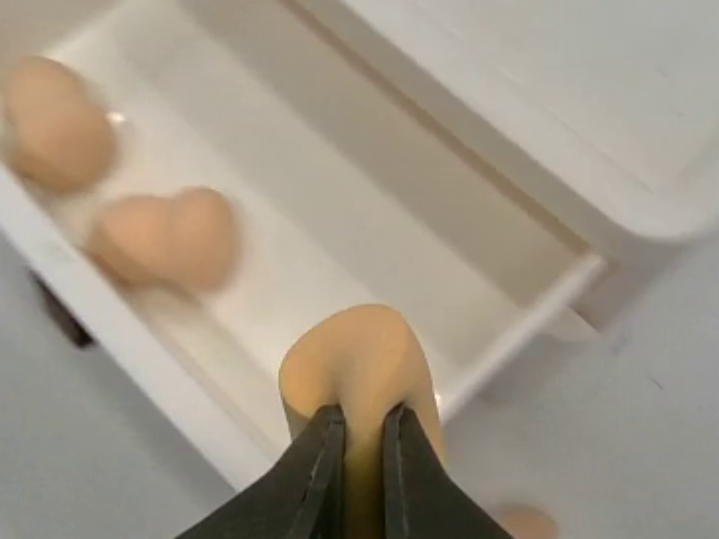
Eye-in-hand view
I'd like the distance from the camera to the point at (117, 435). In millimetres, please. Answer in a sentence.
It's roughly 447 mm from the lens.
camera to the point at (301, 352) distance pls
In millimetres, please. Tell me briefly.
Approximately 157 mm.
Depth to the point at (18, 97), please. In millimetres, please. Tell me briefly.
Roughly 307 mm from the viewpoint.
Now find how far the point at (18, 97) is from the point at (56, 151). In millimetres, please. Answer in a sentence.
It comes to 26 mm.
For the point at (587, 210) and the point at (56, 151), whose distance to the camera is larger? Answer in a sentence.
The point at (56, 151), it's more distant.
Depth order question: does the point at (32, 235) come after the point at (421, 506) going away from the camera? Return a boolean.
true
